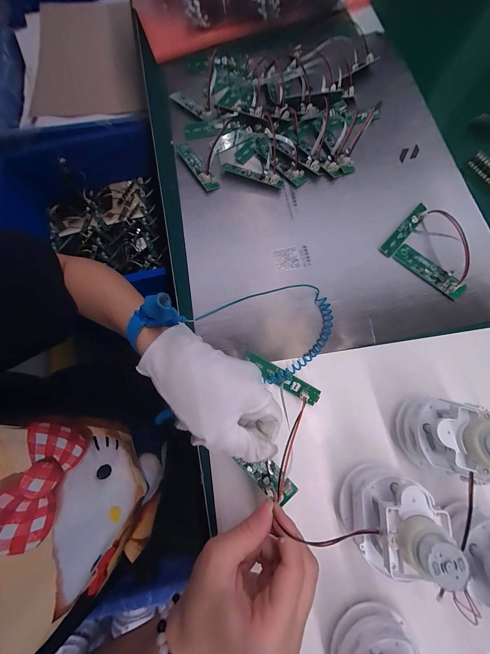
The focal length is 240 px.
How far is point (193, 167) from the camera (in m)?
0.304
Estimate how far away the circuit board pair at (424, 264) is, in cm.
26.7
